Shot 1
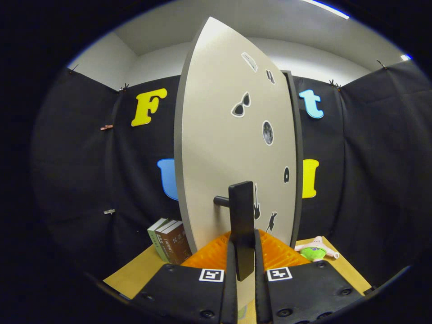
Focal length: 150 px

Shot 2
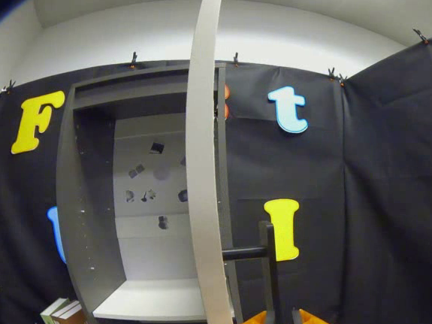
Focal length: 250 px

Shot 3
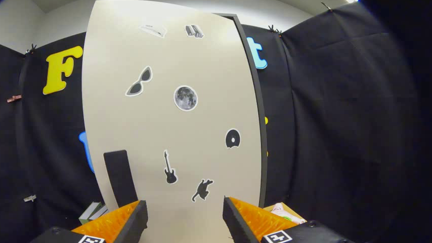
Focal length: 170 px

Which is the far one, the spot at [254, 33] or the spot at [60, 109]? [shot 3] spot at [254, 33]
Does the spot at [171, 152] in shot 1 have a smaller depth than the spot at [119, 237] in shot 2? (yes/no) No.
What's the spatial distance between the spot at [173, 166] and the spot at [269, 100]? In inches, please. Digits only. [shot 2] 24.9
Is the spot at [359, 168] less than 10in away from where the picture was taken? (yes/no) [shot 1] No.
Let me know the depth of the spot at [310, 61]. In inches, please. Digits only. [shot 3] 36.9
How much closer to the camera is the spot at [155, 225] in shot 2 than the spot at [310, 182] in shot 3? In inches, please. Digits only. 11.0
